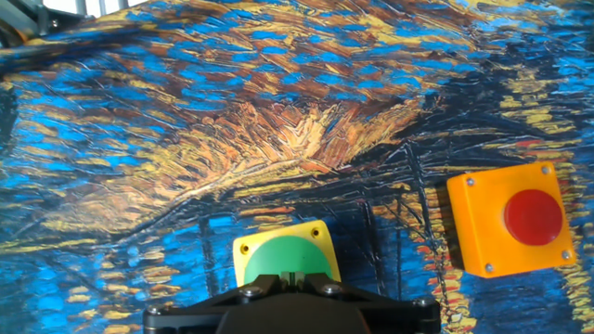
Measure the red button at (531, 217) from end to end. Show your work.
Physical size ~ 4.0 cm
Edge pixels: (504, 217), (561, 217)
Size in the image = 561 - 504 = 57 px
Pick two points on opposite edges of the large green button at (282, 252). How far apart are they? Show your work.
Physical size ~ 7.3 cm
Edge pixels: (233, 255), (333, 250)
Size in the image = sqrt((333 - 233)**2 + (255 - 250)**2) = 100 px
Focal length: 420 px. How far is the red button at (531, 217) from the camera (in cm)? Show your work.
Distance = focal length * physical size / size in the image = 420 * 4.0 / 57 = 29.5 cm
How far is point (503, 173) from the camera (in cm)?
31.8
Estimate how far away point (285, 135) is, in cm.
38.4
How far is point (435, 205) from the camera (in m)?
0.376
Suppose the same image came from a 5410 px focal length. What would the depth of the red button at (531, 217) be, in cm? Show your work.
Distance = focal length * physical size / size in the image = 5410 * 4.0 / 57 = 379.6 cm
